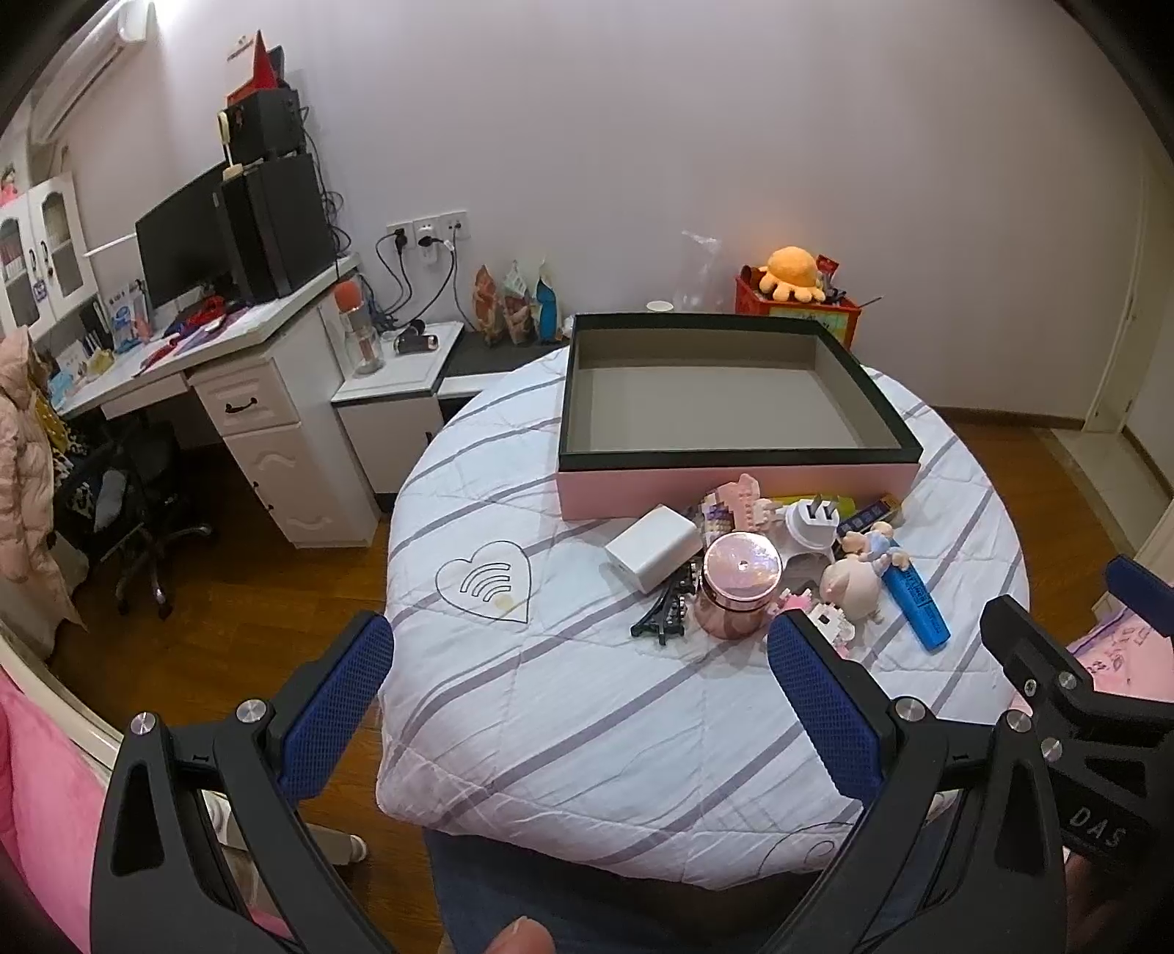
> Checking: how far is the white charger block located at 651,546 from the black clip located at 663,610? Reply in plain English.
Close to 4.0 cm.
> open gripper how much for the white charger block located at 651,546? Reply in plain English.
My estimate is 5.5 cm.
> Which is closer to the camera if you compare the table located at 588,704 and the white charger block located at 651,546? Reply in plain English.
The table is nearer the lens.
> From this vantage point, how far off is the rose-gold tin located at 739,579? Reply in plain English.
Approximately 22.8 cm.
